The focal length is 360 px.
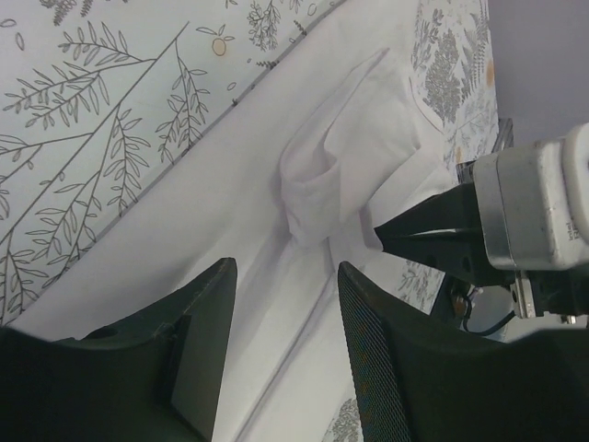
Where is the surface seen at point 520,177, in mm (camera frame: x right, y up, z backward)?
(95, 19, -146)

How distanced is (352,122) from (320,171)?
5.7 centimetres

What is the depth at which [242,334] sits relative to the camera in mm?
210

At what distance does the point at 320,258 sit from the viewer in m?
0.261

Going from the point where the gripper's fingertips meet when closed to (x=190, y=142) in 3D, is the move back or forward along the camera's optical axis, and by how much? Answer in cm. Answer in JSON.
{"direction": "forward", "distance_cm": 2.1}

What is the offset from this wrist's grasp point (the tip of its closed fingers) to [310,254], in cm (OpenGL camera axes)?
(1.8, -0.3, -10.2)

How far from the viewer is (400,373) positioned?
6.4 centimetres

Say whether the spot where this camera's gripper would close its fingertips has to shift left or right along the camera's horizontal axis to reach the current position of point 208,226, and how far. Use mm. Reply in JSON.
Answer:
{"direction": "left", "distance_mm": 39}

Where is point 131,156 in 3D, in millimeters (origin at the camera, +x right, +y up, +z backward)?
(-65, 28, -150)

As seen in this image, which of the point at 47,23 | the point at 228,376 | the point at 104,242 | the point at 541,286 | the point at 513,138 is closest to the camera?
the point at 47,23

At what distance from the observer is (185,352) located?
0.262 feet

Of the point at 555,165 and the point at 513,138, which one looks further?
the point at 513,138

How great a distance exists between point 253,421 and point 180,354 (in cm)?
17.9

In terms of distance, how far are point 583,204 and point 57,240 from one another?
0.197m

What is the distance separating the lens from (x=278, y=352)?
23.7cm

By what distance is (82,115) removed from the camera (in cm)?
13.4

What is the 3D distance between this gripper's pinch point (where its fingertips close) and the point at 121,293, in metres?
0.070

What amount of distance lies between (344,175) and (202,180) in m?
0.109

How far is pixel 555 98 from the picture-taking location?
0.598m

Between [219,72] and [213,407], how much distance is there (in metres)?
0.148

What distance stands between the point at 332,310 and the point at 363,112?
15.3 centimetres

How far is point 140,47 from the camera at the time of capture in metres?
0.147

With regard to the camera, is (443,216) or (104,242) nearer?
(104,242)

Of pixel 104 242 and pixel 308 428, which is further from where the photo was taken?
pixel 308 428

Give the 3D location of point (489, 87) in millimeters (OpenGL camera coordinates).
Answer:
(310, 211, -548)

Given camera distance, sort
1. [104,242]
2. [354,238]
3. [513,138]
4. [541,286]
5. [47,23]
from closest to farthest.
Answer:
[47,23] → [104,242] → [541,286] → [354,238] → [513,138]

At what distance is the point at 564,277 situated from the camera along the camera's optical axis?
17.6 centimetres
